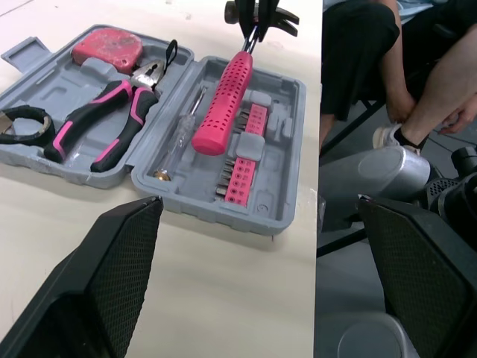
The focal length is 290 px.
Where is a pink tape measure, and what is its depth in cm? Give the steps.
Location: (112, 46)
Opposite edges: (78, 42), (140, 55)
Size in the image = √((140 − 78)² + (55 − 42)²) = 63 px
Physical size ≈ 6.2 cm
Distance from the camera = focal length × physical size ÷ size in the image = 290 × 6.2 ÷ 63 = 28.5 cm
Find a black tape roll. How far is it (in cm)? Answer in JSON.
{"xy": [19, 123], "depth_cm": 22.8}
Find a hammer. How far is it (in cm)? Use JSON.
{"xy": [224, 98], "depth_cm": 20.8}
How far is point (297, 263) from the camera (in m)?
0.20
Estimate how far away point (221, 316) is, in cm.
17.5
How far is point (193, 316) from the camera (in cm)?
17.3
